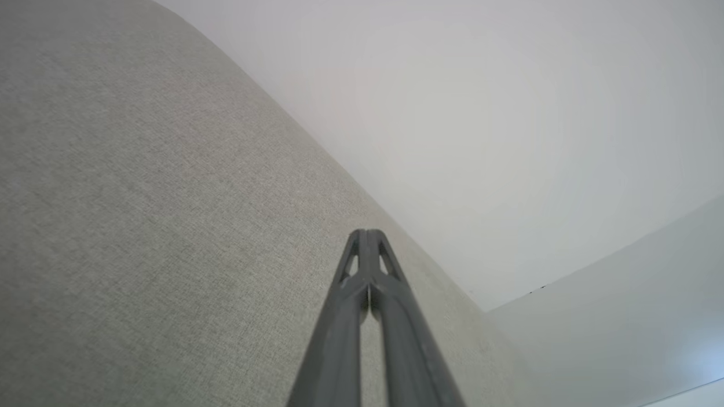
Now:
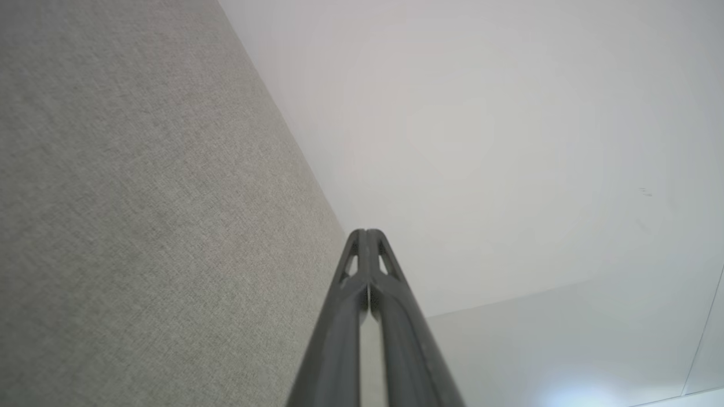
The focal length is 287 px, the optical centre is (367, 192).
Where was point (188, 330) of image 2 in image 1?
[286, 337]
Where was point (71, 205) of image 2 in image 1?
[171, 256]
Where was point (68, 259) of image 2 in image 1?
[179, 297]
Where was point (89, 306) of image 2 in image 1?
[204, 330]
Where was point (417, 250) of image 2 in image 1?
[486, 228]
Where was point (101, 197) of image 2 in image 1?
[190, 244]
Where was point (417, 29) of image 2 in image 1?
[411, 17]
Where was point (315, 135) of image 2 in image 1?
[352, 150]
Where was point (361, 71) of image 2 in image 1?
[373, 76]
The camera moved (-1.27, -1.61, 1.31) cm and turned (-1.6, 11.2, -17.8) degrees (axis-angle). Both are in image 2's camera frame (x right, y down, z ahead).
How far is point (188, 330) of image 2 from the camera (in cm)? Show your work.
In image 1: (286, 337)
Lens distortion: small
With the camera's turn undone = (286, 337) rotated by (1.6, -11.2, 17.8) degrees = (179, 297)
Shift in y = 297 - 330 = -33 px
Pixels from centre = 297 - 192 = 105 px
Depth = (focal length * move down - pixels from centre * move ahead) / shift = (287 * (-1.61) - 105 * 1.31) / (-33) = (-462.07 - 137.55) / (-33) = -599.62 / (-33) = 18.2 cm
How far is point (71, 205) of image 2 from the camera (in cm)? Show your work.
In image 1: (171, 256)
Lens distortion: too large to triangulate
Depth ~ 13.9 cm
